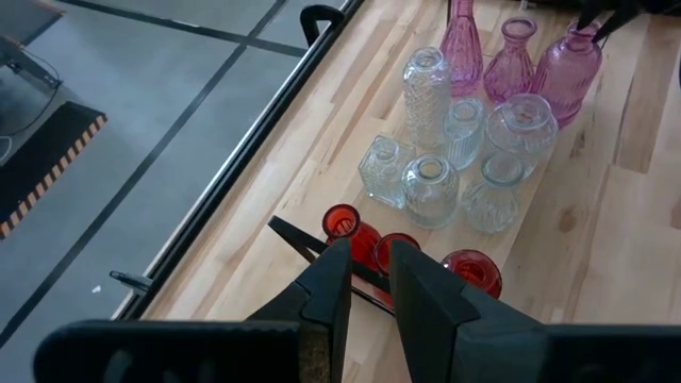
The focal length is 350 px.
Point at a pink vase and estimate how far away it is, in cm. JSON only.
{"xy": [570, 59], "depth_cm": 37.0}
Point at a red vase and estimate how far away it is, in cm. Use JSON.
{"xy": [466, 262], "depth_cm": 26.7}
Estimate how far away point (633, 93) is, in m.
0.49
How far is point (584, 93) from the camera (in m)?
0.41
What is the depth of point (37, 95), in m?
2.38
